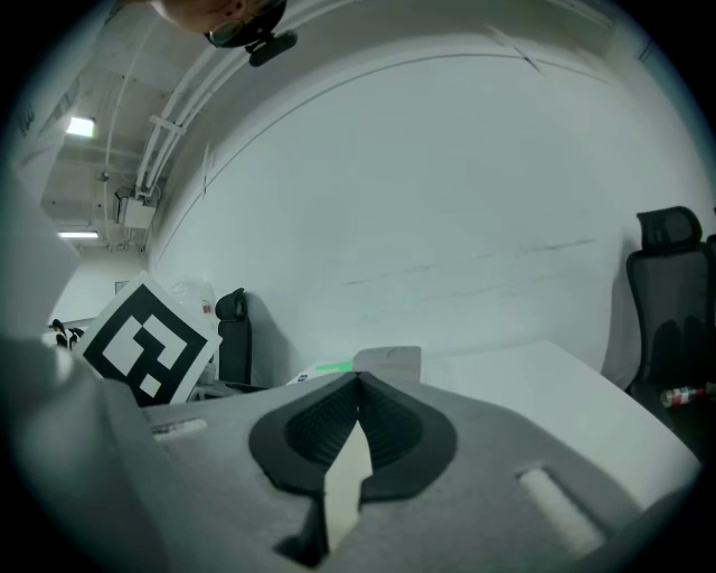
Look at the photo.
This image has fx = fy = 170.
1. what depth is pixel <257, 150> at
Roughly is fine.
787 mm
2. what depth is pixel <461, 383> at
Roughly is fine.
376 mm
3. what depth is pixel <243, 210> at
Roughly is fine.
836 mm
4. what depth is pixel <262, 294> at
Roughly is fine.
808 mm
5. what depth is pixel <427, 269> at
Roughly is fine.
540 mm
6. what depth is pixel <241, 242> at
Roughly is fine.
850 mm
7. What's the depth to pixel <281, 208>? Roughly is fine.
731 mm
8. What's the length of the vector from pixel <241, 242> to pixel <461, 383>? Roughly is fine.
1196 mm
